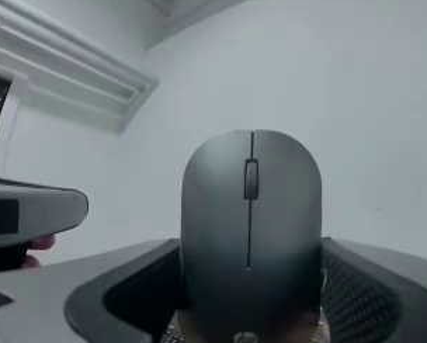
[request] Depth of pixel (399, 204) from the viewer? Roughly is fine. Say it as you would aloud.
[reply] sixty-one centimetres
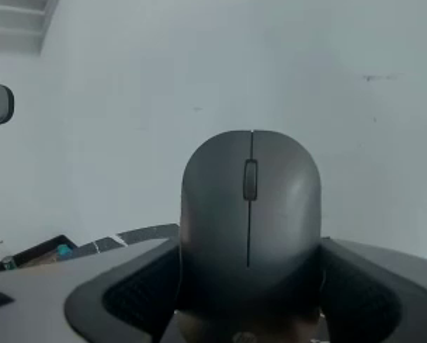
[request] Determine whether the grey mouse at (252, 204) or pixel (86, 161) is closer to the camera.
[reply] the grey mouse at (252, 204)
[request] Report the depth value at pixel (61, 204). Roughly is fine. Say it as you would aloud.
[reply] one hundred fifty-five centimetres
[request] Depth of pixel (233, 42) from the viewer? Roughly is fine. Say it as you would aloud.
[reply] fifty-two centimetres
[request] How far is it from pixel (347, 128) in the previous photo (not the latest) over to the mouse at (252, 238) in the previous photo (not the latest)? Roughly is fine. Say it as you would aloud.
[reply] eighty-eight centimetres
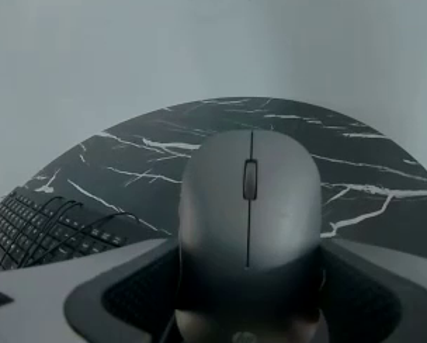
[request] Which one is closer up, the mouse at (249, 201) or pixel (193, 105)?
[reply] the mouse at (249, 201)
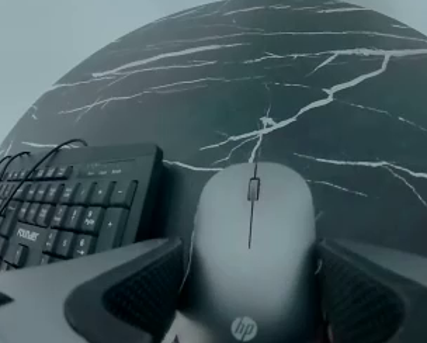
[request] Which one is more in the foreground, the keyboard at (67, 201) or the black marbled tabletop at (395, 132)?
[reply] the black marbled tabletop
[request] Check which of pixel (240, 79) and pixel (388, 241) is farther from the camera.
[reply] pixel (240, 79)
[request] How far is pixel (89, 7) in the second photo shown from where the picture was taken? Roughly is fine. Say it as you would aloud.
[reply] eighty-two centimetres
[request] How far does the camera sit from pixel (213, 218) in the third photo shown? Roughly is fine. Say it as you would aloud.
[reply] nine centimetres
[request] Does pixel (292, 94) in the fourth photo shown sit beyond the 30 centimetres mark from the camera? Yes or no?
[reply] no
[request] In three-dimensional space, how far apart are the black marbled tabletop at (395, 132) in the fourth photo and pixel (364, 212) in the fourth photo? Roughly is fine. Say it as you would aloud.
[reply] seven centimetres
